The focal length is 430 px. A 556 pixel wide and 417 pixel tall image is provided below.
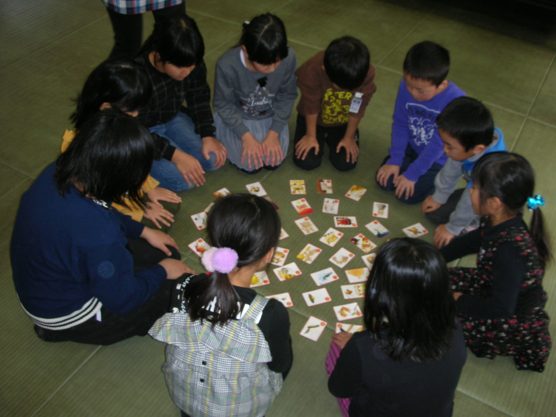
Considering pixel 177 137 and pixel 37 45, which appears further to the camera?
pixel 37 45

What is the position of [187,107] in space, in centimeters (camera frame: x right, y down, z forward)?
(-61, -68, 289)

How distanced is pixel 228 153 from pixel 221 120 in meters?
0.23

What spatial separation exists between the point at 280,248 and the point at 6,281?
145cm

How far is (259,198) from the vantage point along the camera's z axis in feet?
4.54

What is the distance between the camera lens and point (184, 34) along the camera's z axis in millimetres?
2135

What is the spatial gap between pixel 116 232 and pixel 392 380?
3.43 feet

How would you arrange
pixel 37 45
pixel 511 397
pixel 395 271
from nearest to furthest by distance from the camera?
pixel 395 271 < pixel 511 397 < pixel 37 45

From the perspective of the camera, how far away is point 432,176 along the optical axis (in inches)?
107

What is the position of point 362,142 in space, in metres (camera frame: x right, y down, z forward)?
(0.62, -0.48, 3.15)

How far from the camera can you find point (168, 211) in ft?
8.01

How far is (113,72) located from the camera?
5.96 feet

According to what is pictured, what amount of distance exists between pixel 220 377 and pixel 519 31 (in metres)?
4.86

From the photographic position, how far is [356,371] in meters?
1.43

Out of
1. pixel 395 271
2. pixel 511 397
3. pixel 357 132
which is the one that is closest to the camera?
pixel 395 271

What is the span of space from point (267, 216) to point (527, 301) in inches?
46.8

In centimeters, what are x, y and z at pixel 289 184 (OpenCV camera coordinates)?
(8, -16, 283)

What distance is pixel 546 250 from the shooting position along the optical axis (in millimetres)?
1741

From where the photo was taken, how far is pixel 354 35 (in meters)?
4.27

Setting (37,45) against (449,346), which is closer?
(449,346)

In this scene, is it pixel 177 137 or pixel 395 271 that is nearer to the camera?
pixel 395 271

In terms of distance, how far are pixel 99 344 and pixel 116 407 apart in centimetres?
31

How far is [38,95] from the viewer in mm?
3330
